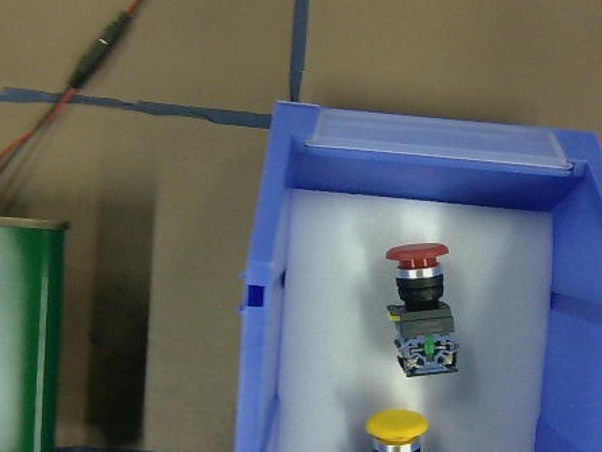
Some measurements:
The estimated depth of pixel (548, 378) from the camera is 39.2 centimeters.
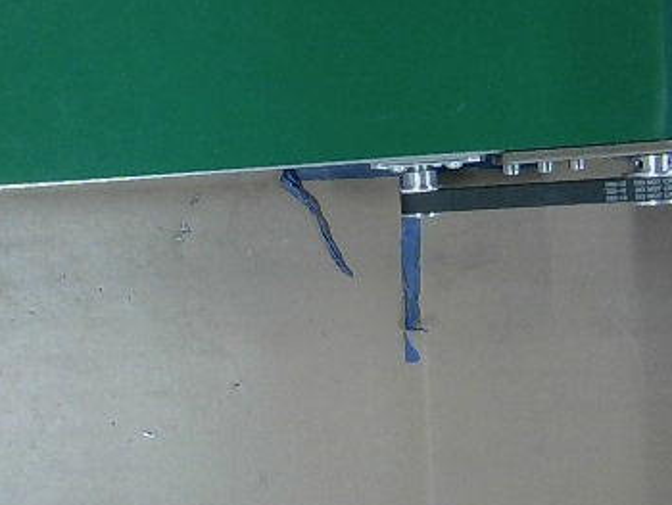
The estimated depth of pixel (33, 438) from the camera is 46.9 centimeters.
